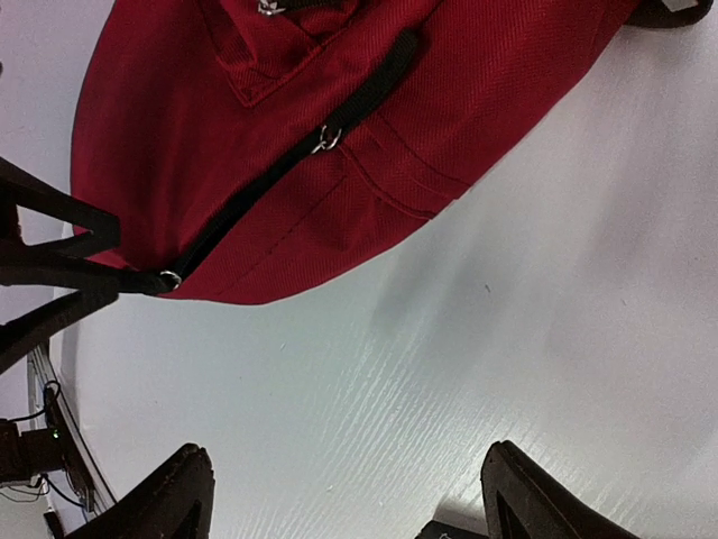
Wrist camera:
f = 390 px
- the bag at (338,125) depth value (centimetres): 12.4
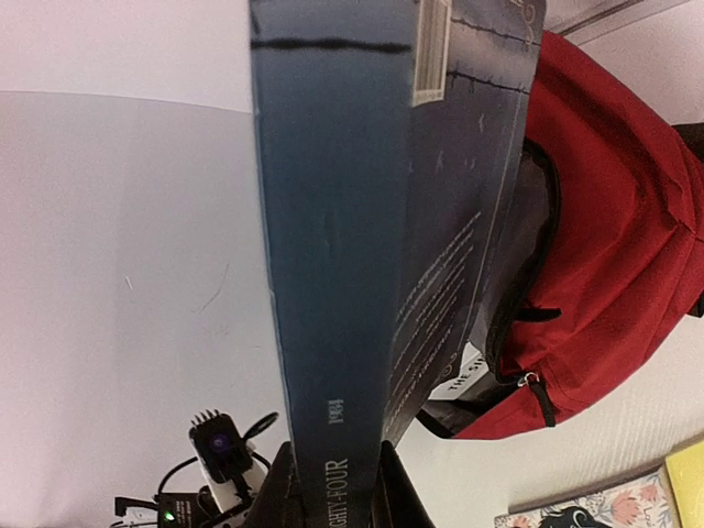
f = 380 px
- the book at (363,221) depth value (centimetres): 4.5
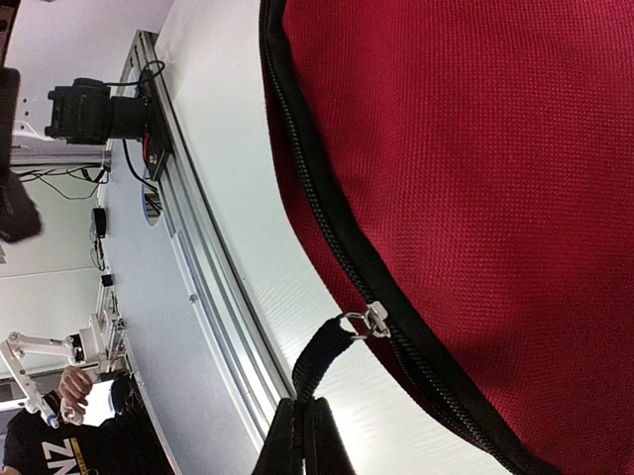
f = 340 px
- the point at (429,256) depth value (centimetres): 8.2
